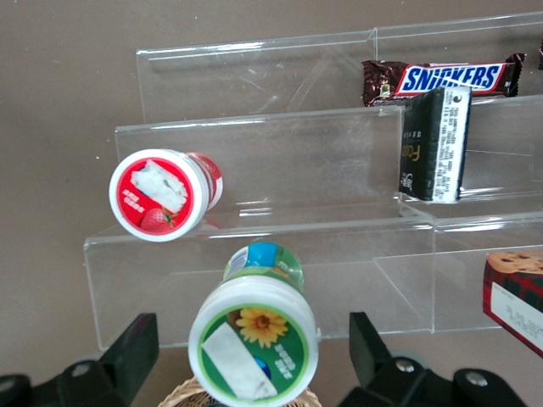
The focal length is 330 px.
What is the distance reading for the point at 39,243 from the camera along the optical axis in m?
0.37

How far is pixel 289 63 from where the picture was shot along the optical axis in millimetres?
338

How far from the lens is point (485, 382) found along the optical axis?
0.09 m

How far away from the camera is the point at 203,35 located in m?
0.34

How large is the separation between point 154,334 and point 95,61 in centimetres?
32.2

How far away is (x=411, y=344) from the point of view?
1.242 ft

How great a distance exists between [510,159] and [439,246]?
0.18m

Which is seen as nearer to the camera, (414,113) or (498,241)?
(498,241)

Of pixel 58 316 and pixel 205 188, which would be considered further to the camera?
pixel 58 316

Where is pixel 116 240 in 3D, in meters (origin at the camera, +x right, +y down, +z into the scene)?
(-0.103, 0.024, 0.211)

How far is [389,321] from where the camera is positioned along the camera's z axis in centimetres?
22.1

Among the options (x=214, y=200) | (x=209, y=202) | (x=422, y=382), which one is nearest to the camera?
(x=422, y=382)

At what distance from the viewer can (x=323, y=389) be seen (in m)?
0.39

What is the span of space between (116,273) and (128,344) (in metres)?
0.12

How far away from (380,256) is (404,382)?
13.3 cm

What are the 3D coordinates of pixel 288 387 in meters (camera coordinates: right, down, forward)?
(0.005, 0.076, 0.133)

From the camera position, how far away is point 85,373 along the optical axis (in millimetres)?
94

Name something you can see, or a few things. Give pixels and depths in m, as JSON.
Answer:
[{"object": "green gum", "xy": [254, 344], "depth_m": 0.131}]
